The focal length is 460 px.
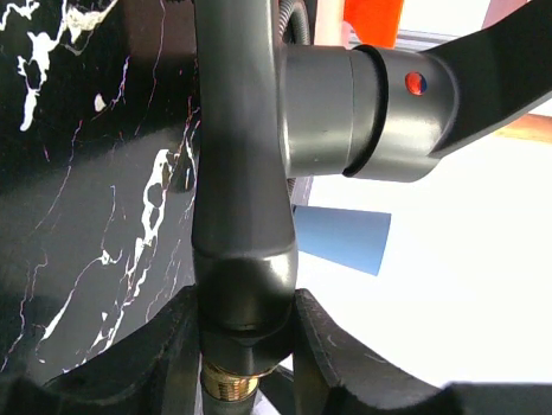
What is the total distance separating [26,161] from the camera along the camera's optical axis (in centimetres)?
12.3

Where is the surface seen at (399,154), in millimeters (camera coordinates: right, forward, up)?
(57, 220, 24)

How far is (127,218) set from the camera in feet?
0.60

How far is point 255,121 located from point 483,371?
74.6 cm

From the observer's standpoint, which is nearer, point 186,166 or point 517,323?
point 186,166

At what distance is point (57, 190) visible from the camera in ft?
0.45

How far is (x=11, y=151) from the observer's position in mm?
117

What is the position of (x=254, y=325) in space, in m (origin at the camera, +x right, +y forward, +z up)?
(-0.006, 0.129, -0.033)

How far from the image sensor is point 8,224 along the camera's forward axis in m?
0.12

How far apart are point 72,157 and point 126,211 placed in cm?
4.4

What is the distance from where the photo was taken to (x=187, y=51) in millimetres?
212

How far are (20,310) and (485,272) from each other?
772 millimetres

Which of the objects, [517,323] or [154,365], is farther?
[517,323]

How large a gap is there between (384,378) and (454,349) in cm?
75.4

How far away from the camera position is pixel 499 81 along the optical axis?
0.22 metres

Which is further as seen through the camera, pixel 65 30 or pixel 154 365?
pixel 65 30

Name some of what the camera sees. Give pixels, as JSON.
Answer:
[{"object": "brass threaded fitting", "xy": [235, 380]}]

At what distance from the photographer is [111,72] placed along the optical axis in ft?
0.51
